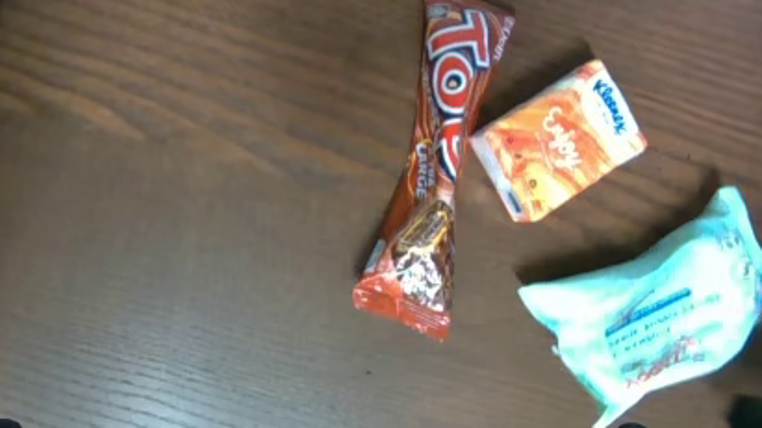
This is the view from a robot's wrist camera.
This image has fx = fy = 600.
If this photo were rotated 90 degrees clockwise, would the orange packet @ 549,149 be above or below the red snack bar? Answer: below
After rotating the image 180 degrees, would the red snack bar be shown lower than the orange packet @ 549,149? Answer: no
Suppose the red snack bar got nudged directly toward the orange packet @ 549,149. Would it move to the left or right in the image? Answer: right
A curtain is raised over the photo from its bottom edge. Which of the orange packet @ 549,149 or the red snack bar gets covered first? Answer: the red snack bar
